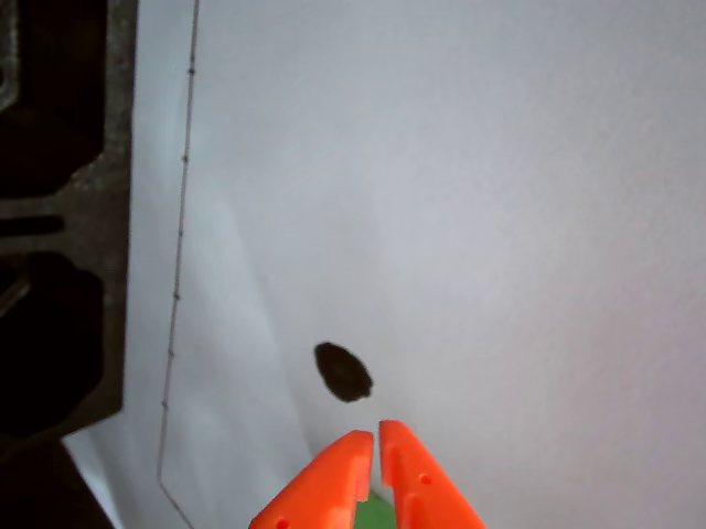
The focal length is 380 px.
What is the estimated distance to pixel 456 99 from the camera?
0.08 m

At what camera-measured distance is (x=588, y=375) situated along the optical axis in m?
0.08

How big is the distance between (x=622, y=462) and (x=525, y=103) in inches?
2.89

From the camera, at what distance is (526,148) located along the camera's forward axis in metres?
0.07

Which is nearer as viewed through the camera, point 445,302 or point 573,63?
point 573,63

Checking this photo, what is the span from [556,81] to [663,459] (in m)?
0.07

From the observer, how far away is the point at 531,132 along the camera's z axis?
0.07 meters

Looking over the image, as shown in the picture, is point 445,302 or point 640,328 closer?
point 640,328

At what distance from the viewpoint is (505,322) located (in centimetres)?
8.6

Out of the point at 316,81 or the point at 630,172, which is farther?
the point at 316,81

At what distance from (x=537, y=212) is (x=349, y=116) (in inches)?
2.16

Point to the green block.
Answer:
(374, 514)

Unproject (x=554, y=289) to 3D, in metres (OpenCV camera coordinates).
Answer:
(0.041, 0.004, 0.078)

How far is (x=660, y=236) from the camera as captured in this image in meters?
0.06

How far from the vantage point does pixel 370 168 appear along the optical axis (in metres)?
0.10

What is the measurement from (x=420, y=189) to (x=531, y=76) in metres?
0.03

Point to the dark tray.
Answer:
[55, 220]

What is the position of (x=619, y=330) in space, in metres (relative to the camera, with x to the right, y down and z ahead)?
(0.050, 0.011, 0.071)

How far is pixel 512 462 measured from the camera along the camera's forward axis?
0.303 feet
